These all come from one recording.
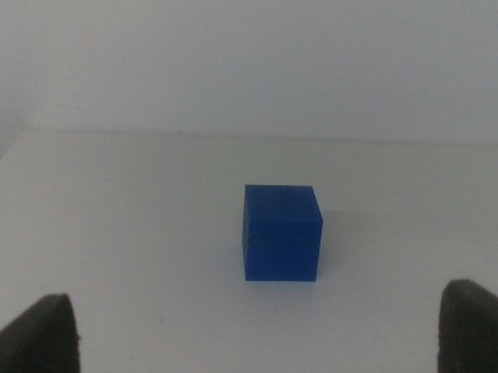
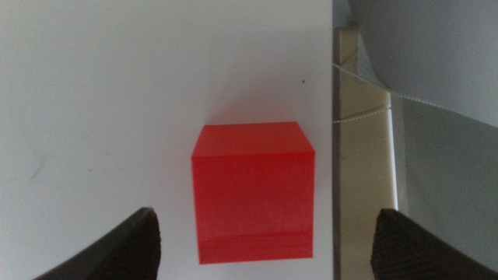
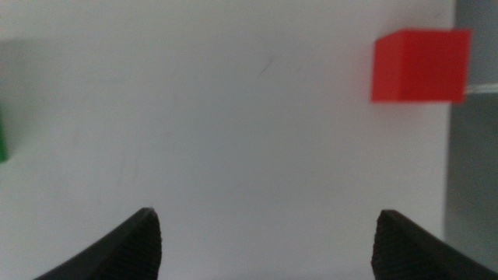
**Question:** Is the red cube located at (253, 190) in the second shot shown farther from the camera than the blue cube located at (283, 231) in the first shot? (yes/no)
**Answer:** no

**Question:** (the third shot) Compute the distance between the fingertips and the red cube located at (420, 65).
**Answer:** 19.5 cm

